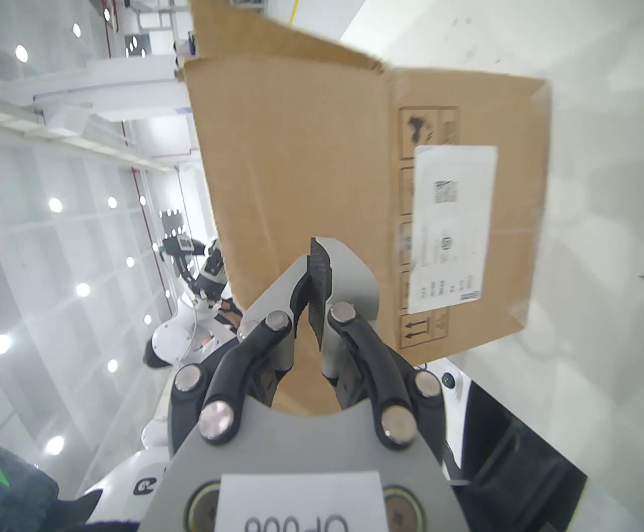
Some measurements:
Query: Tell me how long the white shipping label is, end to end.
Result: My estimate is 0.130 meters.
Query: Can you tell how far the white shipping label is from the camera?
Result: I'd say 0.187 meters.
